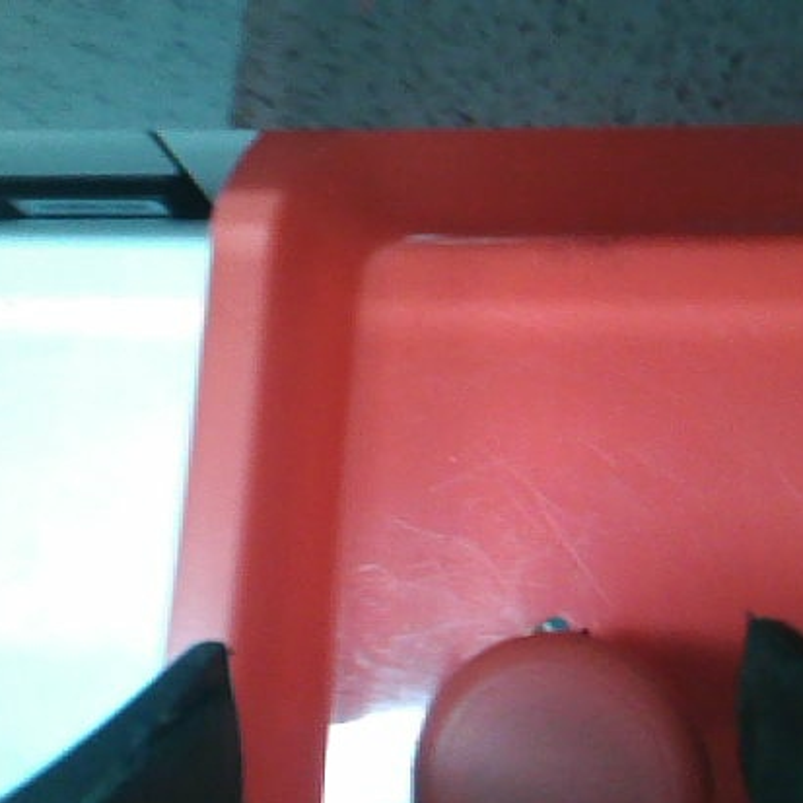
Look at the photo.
Query: Tell me the along-axis distance from the gripper's tips to the red tray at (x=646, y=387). Answer in a sentence.
Result: The gripper's remaining advance to be level with the red tray is 3.9 inches.
Query: Please report the left/right offset of the red tray from the gripper. Answer in a sentence.
Result: The lateral offset of the red tray from the gripper fingertips is 1.3 inches right.
Query: My hand camera: how far up or down to the red tray from my aim? Answer in a sentence.
Result: The up/down offset of the red tray from the tool axis, in the gripper's frame, is 0.4 inches up.
